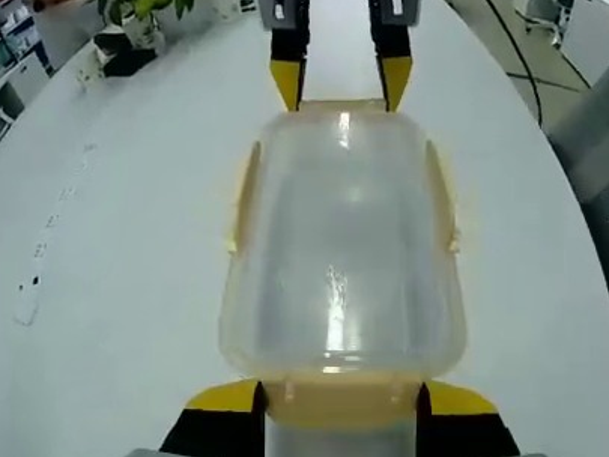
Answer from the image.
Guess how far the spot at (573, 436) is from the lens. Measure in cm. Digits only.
12.5
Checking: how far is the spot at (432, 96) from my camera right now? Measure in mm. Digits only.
327
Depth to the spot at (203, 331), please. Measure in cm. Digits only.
21.7
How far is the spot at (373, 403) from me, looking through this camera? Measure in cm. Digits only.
10.4
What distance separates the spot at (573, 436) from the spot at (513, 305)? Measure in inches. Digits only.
4.6
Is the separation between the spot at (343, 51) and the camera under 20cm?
no
